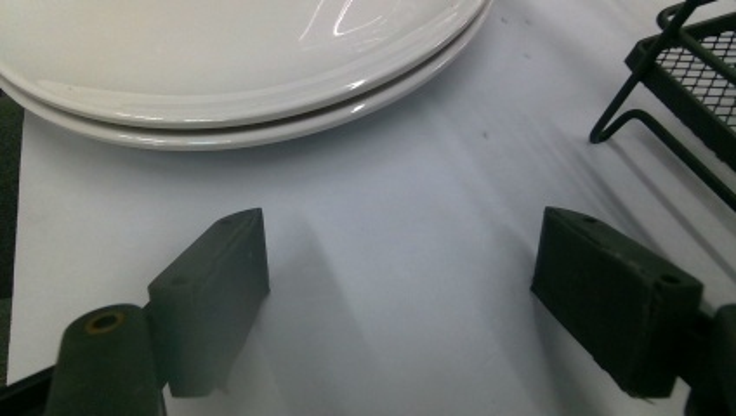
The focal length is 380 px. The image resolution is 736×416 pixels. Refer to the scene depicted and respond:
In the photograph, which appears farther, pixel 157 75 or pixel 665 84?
pixel 157 75

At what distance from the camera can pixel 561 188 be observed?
0.389 ft

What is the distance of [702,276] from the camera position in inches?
4.09

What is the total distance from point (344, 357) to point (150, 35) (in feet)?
0.478

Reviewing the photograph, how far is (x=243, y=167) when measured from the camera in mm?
126

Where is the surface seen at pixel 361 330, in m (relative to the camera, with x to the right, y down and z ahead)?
(-0.001, 0.033, 0.100)

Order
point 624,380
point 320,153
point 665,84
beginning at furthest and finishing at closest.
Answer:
1. point 320,153
2. point 665,84
3. point 624,380

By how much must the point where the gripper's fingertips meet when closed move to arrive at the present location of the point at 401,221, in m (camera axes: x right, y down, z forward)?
(0.002, -0.002, 0.003)

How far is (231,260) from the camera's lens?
2.81 inches

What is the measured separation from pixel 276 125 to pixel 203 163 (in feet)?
0.123

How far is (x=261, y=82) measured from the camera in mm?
140

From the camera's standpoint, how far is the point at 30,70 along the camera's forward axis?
119 mm

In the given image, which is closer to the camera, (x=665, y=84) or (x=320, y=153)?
(x=665, y=84)

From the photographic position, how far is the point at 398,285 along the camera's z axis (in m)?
0.105

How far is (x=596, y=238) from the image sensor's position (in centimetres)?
7.3

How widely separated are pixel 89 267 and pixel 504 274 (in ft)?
0.395

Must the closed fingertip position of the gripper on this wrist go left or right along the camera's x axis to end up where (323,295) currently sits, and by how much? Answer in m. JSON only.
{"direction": "left", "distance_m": 0.021}

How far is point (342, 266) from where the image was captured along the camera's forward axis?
0.109 metres

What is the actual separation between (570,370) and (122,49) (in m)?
0.185

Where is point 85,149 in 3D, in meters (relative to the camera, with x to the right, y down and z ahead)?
(-0.099, -0.020, 0.132)

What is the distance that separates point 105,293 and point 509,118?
5.48 inches

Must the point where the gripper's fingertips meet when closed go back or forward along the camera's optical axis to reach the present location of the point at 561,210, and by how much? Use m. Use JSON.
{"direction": "back", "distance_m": 0.027}

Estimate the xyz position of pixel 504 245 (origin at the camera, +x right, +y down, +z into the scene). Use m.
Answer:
(0.040, 0.011, 0.110)

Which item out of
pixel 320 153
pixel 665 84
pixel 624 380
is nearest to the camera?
pixel 624 380

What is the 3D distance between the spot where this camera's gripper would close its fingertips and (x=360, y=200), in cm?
1.6

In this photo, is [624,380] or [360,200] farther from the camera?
[360,200]

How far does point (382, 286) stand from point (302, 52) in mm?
96
